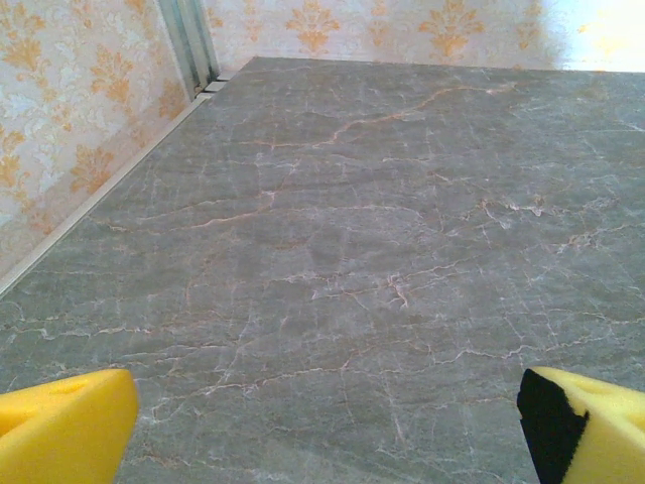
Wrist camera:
The image puts the spot at <535, 219> at a depth of 9.6 inches.
Seen from the camera, the spot at <253, 53> lies further off than the spot at <567, 49> by about 3.9 inches.
In terms of distance to the camera, between the spot at <194, 325> and the spot at <413, 93> the larger belongs to the spot at <413, 93>.
